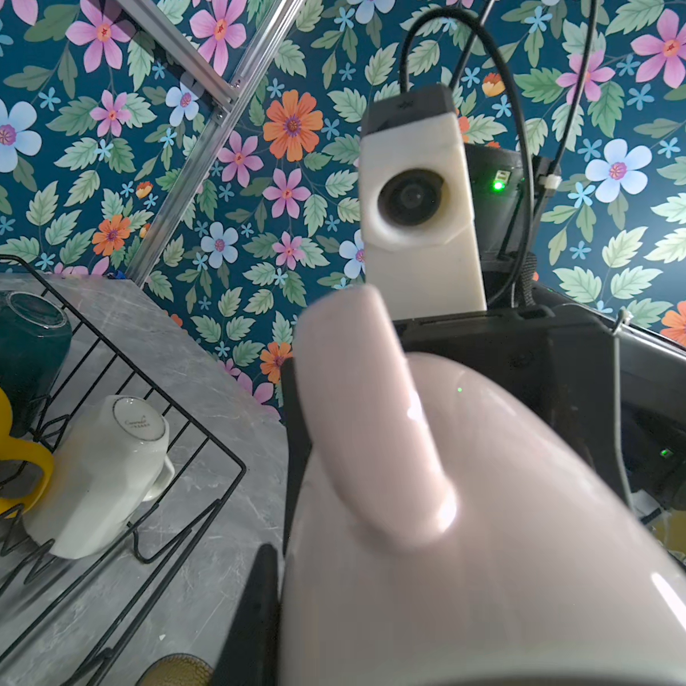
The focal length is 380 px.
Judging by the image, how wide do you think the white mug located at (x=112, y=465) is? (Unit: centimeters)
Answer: 7.6 cm
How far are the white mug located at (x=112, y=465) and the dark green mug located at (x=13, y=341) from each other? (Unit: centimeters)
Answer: Estimated: 12.7 cm.
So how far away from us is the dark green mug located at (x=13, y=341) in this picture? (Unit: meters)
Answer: I'd say 0.306 m.
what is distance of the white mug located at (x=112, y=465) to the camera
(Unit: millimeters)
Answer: 285 mm, roughly.
